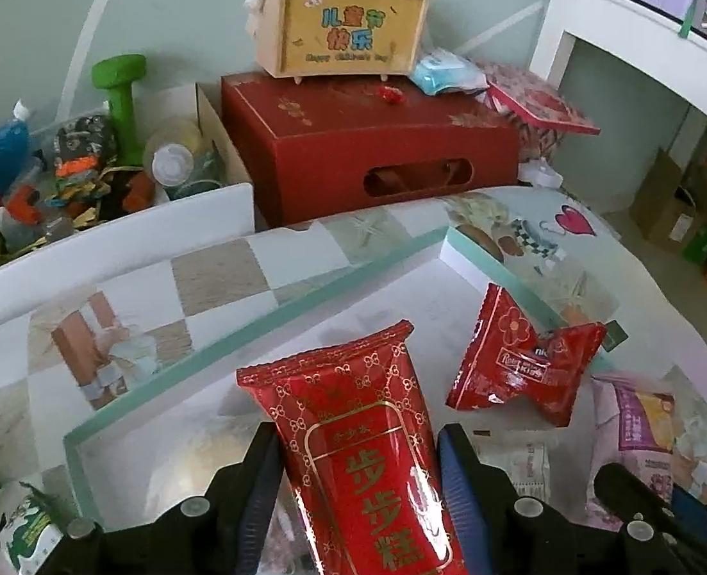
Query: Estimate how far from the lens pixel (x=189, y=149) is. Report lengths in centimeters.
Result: Close to 33.4 cm.
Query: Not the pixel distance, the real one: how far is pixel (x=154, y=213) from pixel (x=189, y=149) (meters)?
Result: 0.101 m
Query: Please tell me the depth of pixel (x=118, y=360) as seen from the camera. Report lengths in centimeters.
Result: Estimated at 21.5 cm.
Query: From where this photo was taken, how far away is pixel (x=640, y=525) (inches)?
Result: Somewhere near 2.3 in.
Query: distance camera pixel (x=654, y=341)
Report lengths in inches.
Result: About 9.6 in from the camera.
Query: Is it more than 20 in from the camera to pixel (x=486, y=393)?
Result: No.
